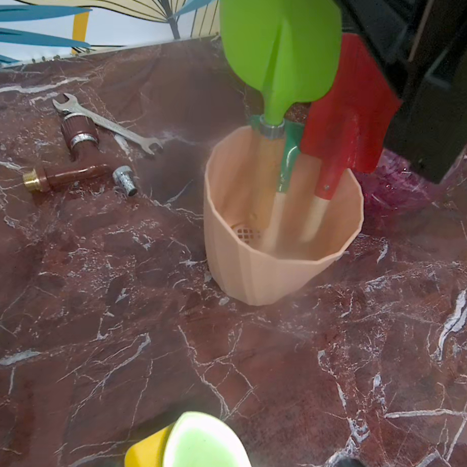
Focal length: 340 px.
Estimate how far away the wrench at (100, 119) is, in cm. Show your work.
Real size: about 13.3 cm
Edge pixels: (65, 102), (161, 149)
Size in the image = sqrt((161 - 65)^2 + (149 - 102)^2) = 107 px
Distance from the camera = focal length * real size / size in the image = 340 * 13.3 / 107 = 42.3 cm
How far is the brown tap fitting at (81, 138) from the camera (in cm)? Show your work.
Real size: about 7.2 cm
Edge pixels: (80, 180), (83, 114)
Size in the image = sqrt((83 - 80)^2 + (180 - 114)^2) = 66 px
Distance from the camera = focal length * real size / size in the image = 340 * 7.2 / 66 = 37.1 cm
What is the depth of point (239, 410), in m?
0.327
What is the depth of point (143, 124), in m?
0.451
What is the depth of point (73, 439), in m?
0.294
